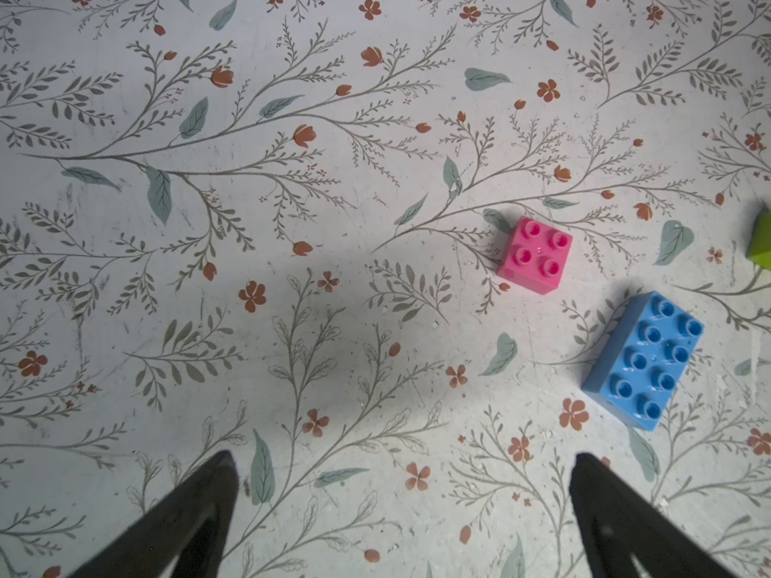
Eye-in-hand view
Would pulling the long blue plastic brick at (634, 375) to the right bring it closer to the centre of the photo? no
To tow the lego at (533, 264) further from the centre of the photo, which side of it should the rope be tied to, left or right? right
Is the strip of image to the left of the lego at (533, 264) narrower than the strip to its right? no
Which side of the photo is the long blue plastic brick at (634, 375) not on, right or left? left
